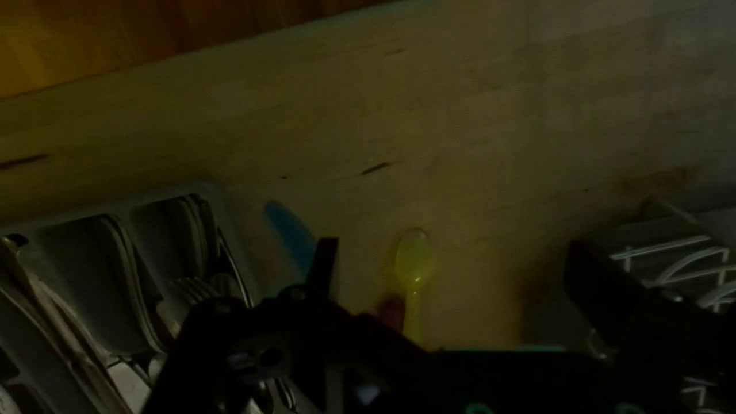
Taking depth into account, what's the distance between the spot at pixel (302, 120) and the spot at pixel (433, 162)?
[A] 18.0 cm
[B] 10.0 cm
[B] 10.0 cm

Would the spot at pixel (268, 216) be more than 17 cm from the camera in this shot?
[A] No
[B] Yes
[B] Yes

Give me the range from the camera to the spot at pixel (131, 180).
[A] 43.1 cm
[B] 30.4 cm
[B] 30.4 cm

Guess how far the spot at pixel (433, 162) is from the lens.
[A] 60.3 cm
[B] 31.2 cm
[B] 31.2 cm

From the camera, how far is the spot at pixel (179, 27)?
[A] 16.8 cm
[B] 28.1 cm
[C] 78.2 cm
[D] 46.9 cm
[B] 28.1 cm

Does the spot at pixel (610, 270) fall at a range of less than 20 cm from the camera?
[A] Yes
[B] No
[A] Yes

